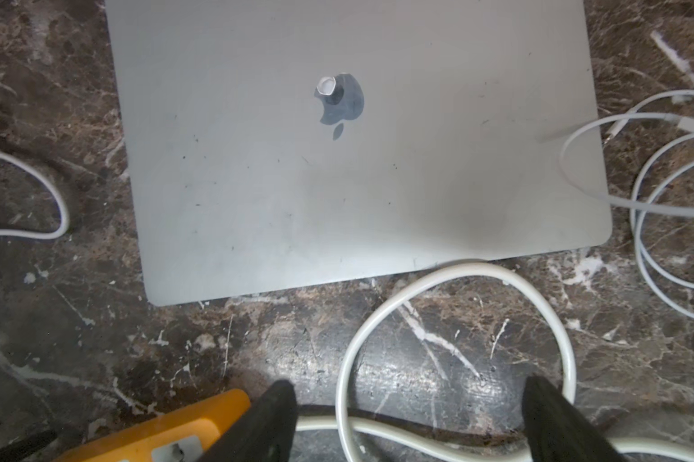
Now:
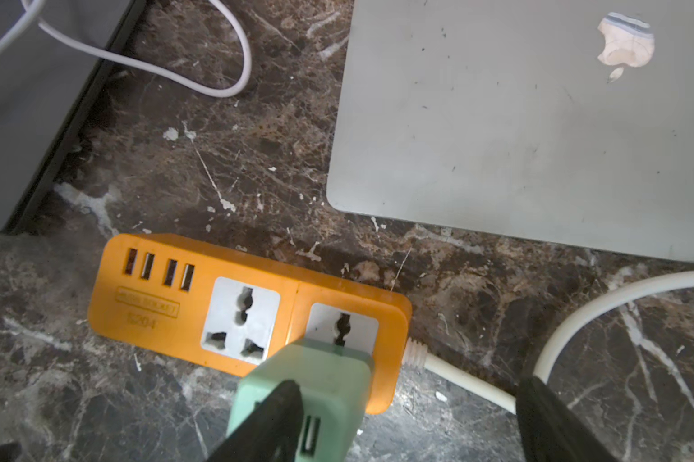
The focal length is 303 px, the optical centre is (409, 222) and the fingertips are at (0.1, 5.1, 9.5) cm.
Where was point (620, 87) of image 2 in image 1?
[345, 140]
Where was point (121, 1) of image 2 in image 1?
out of view
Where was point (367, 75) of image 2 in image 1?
[153, 191]
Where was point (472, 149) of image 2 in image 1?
[244, 227]
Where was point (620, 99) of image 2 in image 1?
[347, 150]
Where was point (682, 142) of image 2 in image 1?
[404, 171]
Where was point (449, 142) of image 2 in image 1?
[225, 227]
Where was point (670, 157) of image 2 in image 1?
[398, 187]
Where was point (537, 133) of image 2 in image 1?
[289, 199]
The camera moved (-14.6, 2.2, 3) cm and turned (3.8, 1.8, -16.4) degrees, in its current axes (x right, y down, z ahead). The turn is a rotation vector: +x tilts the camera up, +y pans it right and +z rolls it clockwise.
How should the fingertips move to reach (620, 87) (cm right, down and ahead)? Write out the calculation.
Same point in image 1: (345, 140)
Lens distortion: small
Corrected for the turn = (345, 140) rotated by (-3.8, -1.8, 16.4) degrees = (359, 145)
Parallax in x = 359 - 620 = -261 px
Pixels from centre = 359 - 409 = -50 px
Depth = (focal length × move right - pixels from centre × move ahead) / parallax = (303 × (-14.6) - (-50) × 3) / (-261) = (-4423.8 - (-150)) / (-261) = -4273.8 / (-261) = 16.4 cm
Right of the camera ≈ 11.4 cm
Down from the camera ≈ -6.8 cm
Offset = (right, down, depth) - fingertips = (11.4, -6.8, 16.4) - (0.1, 5.1, 9.5) = (11.3, -11.9, 6.9) cm
Between the fingers? no
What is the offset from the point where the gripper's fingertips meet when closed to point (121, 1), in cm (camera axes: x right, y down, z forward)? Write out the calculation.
Same point in image 1: out of view, so can't triangulate
Depth by eye ≈ 18.0 cm
Right of the camera ≈ -17.2 cm
Down from the camera ≈ -12.3 cm
Offset = (right, down, depth) - fingertips = (-17.2, -12.3, 18.0) - (0.1, 5.1, 9.5) = (-17.3, -17.4, 8.5) cm
Between the fingers? no
